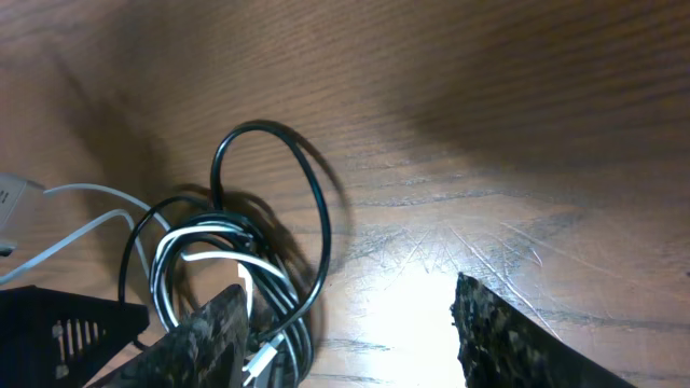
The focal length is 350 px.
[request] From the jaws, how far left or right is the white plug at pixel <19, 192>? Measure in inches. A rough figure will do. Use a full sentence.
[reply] Lining my fingers up with the white plug at pixel <19, 192> takes a sideways move of 7 inches left.
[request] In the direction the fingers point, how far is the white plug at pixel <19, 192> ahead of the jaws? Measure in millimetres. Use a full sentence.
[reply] The fingertips would draw even with the white plug at pixel <19, 192> after a forward move of 94 millimetres.
